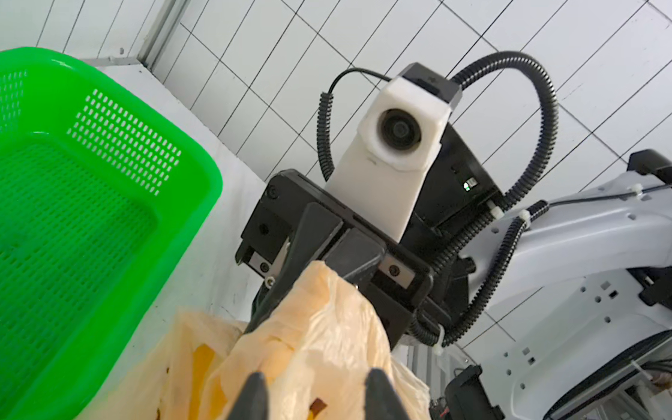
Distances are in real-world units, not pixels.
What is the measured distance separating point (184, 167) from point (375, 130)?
14.76 inches

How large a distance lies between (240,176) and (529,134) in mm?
492

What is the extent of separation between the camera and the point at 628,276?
1.344 ft

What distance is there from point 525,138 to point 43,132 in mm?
710

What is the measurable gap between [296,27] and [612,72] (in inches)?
20.13

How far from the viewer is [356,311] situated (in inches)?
5.93

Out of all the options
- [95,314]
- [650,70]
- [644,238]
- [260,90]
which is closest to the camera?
[644,238]

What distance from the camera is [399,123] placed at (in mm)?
182

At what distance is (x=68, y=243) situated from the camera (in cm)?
40.4

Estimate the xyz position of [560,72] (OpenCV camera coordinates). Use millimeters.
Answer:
(350, -207, 651)

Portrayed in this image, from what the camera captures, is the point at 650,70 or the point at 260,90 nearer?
the point at 650,70

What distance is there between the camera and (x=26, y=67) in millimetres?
393

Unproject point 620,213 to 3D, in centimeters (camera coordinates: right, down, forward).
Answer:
(22.6, 0.0, 34.9)

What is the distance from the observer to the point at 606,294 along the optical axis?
423mm

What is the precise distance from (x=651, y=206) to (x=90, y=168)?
574mm

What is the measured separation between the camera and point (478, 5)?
64.2cm

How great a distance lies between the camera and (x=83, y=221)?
1.414 ft

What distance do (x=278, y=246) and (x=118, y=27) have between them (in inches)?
25.48

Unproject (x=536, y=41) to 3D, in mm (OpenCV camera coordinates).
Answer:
(314, -253, 643)

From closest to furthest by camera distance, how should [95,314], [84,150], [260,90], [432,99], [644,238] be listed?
[432,99]
[644,238]
[95,314]
[84,150]
[260,90]

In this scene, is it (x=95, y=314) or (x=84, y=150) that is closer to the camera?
(x=95, y=314)

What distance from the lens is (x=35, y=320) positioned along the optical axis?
13.41 inches

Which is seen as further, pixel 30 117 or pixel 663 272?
pixel 30 117
